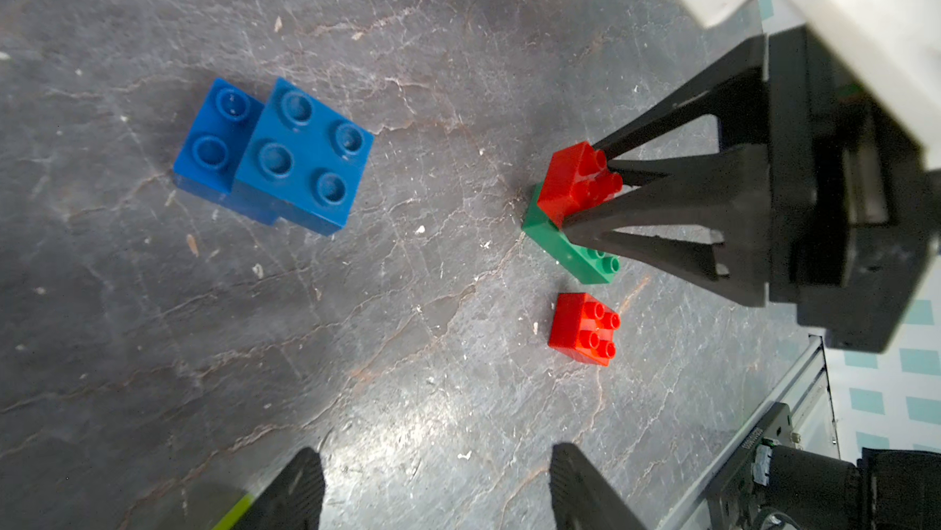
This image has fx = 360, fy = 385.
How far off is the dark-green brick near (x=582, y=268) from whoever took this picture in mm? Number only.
211

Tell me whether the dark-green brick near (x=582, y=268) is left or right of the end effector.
right

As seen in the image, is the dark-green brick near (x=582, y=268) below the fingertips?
no

